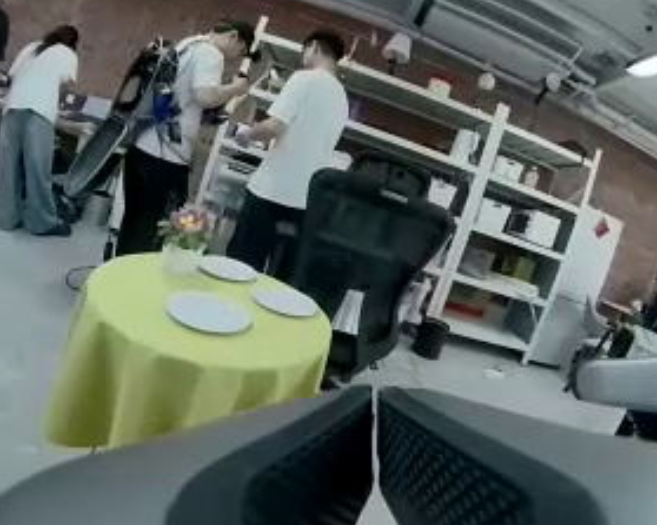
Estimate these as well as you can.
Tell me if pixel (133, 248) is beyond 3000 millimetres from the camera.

no

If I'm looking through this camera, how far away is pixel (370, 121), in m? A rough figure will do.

2.90 metres

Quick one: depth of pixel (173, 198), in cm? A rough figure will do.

174 centimetres

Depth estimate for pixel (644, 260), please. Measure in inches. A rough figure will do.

124 inches

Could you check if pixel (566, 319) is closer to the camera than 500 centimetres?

yes

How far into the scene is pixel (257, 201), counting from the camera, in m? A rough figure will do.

1.57 metres

